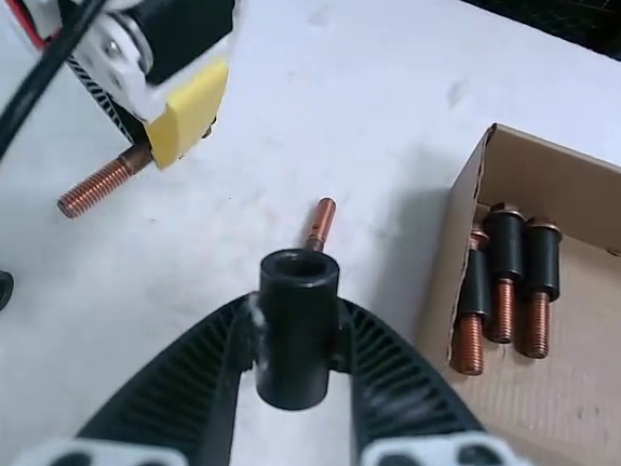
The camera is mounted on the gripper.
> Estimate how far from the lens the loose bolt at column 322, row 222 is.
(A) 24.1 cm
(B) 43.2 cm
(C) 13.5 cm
(A)
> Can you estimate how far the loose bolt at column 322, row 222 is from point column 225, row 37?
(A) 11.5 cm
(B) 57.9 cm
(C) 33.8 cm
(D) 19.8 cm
(A)
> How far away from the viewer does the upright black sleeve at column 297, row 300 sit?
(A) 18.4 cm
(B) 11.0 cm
(B)
